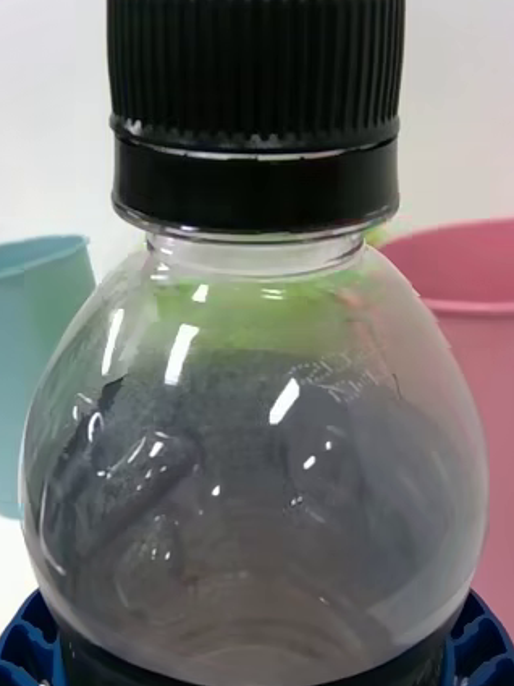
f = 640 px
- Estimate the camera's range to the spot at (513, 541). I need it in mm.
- approximately 304 mm
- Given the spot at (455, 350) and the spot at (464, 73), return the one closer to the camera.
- the spot at (455, 350)
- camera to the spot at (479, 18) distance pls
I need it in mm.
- approximately 395 mm
